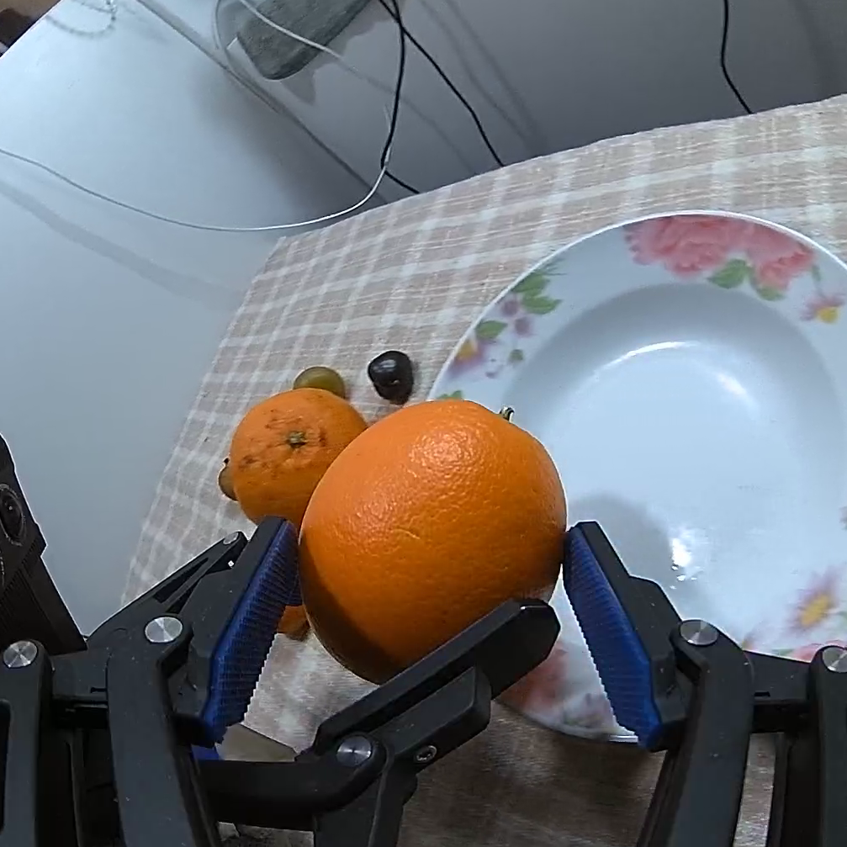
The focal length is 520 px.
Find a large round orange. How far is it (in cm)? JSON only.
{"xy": [436, 520], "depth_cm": 10.1}
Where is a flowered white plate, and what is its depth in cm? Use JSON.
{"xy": [717, 387], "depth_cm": 16.0}
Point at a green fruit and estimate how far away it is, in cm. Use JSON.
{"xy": [320, 372], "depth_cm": 30.6}
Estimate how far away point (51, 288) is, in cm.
38.3
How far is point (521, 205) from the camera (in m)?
0.289
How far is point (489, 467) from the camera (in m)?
0.108
